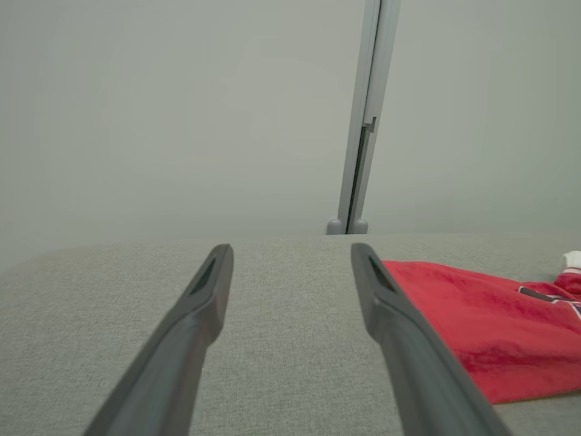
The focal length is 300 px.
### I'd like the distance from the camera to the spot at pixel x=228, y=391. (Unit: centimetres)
21.7 cm from the camera.

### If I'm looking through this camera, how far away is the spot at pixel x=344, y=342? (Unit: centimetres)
It's about 25.9 cm away.

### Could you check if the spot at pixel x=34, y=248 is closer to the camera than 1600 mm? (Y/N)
Y

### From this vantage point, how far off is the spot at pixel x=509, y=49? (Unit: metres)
That's 0.655 m.

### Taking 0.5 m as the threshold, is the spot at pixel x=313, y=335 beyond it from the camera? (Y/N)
N

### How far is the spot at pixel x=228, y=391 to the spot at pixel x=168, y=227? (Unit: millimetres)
I get 610 mm.

